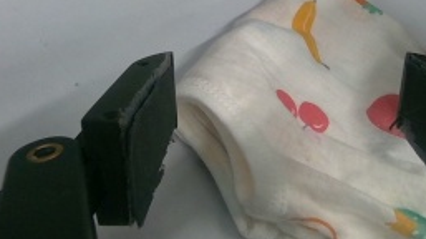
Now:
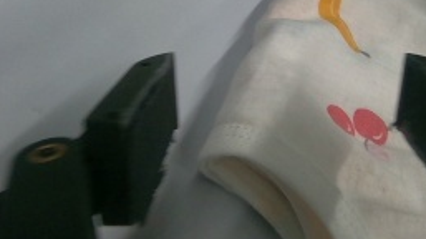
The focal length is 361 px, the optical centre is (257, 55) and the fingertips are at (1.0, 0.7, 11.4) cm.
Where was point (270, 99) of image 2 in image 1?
[227, 66]
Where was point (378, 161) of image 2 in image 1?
[309, 140]
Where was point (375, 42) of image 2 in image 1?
[337, 60]
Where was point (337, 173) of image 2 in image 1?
[270, 133]
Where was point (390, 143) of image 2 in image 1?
[327, 133]
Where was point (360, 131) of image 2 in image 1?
[302, 118]
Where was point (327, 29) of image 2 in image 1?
[295, 37]
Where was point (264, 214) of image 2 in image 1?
[203, 159]
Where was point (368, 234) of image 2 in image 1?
[284, 183]
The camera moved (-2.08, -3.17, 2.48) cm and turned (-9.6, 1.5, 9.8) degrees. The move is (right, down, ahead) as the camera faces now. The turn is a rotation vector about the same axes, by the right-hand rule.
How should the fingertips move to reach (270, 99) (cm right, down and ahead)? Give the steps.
In image 1: (227, 66)
Lens distortion: small
Corrected for the turn = (227, 66) rotated by (9.6, -1.5, -9.8) degrees = (214, 11)
Disparity in y = 11 - 99 = -88 px
Pixels from centre = 11 - 55 = -44 px
Depth = (focal length · move down - pixels from centre · move ahead) / disparity = (361 · (-3.17) - (-44) · 2.48) / (-88) = (-1144.37 - (-109.12)) / (-88) = -1035.25 / (-88) = 11.8 cm
Right of the camera = (x - centre x) · depth / focal length = (270 - 257) · 11.8 / 361 = 0.4 cm
Down from the camera = (y - centre y) · depth / focal length = (99 - 55) · 11.8 / 361 = 1.4 cm
Offset = (right, down, depth) - fingertips = (0.4, 1.4, 11.8) - (1.0, 0.7, 11.4) = (-0.6, 0.7, 0.4) cm
Between the fingers? yes
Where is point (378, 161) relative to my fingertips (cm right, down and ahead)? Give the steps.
In image 1: (309, 140)
Lens distortion: small
Corrected for the turn = (309, 140) rotated by (9.6, -1.5, -9.8) degrees = (307, 69)
Disparity in y = 69 - 161 = -92 px
Pixels from centre = 69 - 55 = 14 px
Depth = (focal length · move down - pixels from centre · move ahead) / disparity = (361 · (-3.17) - 14 · 2.48) / (-92) = (-1144.37 - 34.72) / (-92) = -1179.09 / (-92) = 12.8 cm
Right of the camera = (x - centre x) · depth / focal length = (378 - 257) · 12.8 / 361 = 4.3 cm
Down from the camera = (y - centre y) · depth / focal length = (161 - 55) · 12.8 / 361 = 3.8 cm
Offset = (right, down, depth) - fingertips = (4.3, 3.8, 12.8) - (1.0, 0.7, 11.4) = (3.3, 3.1, 1.4) cm
Between the fingers? no
